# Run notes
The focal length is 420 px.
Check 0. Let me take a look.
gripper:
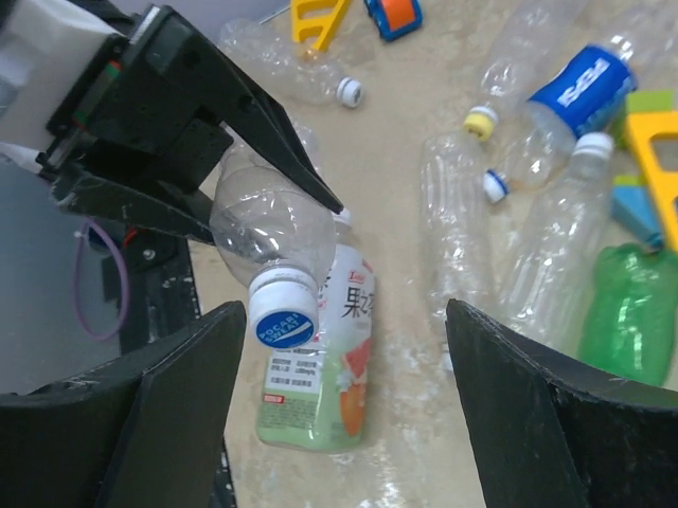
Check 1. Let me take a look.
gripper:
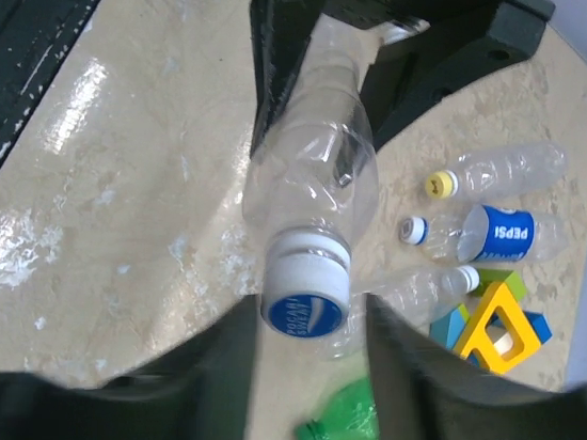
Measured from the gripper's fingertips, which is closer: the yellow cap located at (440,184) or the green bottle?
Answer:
The green bottle.
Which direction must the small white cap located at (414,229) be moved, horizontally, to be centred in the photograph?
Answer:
Left.
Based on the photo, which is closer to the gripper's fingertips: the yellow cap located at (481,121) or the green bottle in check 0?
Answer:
The green bottle.
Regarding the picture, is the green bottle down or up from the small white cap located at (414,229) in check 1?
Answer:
Down.
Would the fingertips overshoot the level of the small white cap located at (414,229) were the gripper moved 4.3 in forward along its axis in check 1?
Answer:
No.
